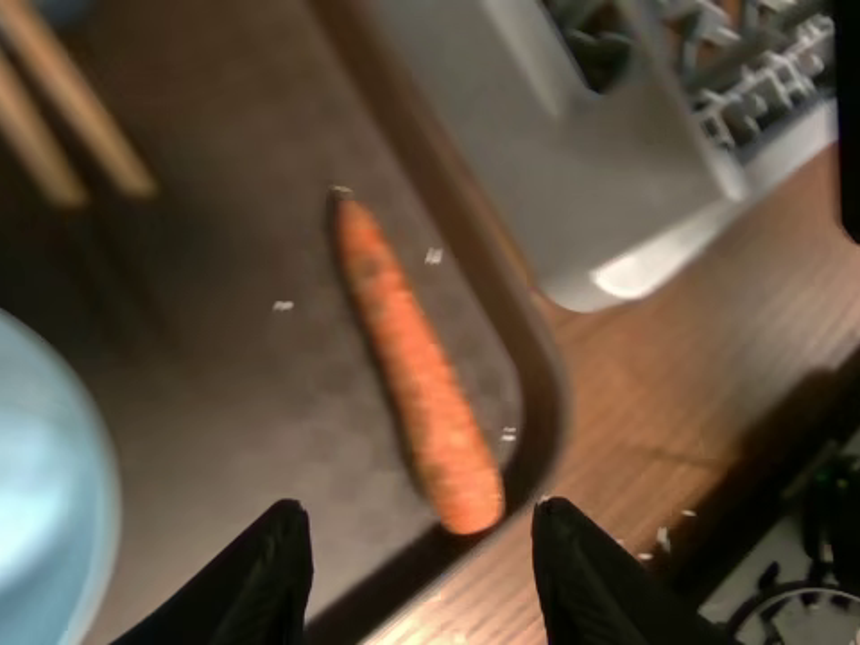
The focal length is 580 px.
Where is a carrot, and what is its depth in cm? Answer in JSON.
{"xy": [454, 459], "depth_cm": 20.1}
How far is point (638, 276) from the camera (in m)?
0.228
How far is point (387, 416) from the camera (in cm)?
21.9
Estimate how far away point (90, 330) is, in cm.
18.7
